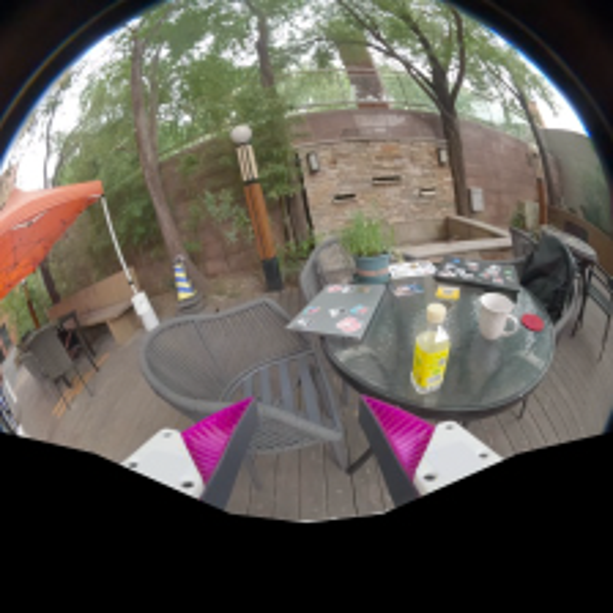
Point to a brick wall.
(384, 179)

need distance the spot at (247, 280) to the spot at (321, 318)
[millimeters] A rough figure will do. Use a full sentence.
A string stretched from the spot at (247, 280) to the spot at (321, 318) would measure 2840 mm.

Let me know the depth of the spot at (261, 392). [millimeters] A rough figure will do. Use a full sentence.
From the viewpoint of this photo, the spot at (261, 392) is 861 mm away.

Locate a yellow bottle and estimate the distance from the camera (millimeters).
(431, 351), 337 mm

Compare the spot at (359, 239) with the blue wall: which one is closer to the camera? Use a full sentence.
I can't answer that: there isn't a blue wall in the photo.

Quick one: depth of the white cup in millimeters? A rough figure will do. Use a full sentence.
Measured from the camera, the white cup is 405 mm away.

